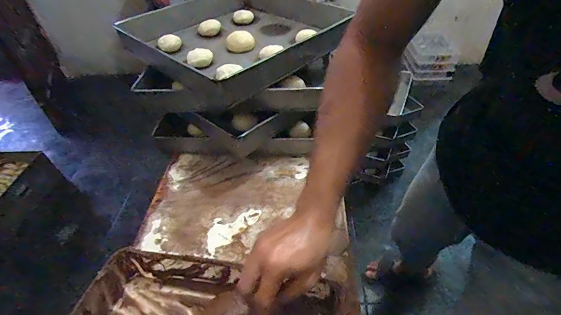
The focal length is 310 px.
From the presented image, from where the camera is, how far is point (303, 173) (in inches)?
27.05

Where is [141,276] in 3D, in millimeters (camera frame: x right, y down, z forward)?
(-232, 199, 518)

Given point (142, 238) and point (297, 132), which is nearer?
point (142, 238)

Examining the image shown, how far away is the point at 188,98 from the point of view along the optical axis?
0.661 m

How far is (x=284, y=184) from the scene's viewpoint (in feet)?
2.198

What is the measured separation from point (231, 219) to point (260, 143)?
0.177m

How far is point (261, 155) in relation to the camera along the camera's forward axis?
2.289 ft

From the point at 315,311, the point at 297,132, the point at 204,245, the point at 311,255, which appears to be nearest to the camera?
the point at 311,255

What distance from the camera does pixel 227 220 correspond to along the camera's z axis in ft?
1.977

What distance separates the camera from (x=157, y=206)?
63.1 centimetres

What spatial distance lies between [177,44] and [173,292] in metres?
0.570

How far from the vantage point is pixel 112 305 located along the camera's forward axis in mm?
480

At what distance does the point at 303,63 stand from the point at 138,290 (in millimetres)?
524

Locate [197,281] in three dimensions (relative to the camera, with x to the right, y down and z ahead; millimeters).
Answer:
(-135, 200, 499)

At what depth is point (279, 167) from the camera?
0.701 m

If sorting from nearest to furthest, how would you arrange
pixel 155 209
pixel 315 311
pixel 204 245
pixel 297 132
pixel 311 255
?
pixel 311 255
pixel 315 311
pixel 204 245
pixel 155 209
pixel 297 132

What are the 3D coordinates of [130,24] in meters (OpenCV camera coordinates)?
(-0.368, -0.327, 0.758)

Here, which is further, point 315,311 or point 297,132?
point 297,132

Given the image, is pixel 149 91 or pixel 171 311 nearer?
pixel 171 311

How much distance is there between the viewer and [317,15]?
0.855 meters

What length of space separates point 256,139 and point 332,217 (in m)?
0.328

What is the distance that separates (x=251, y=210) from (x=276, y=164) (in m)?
0.135

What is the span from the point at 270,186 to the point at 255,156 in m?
0.076
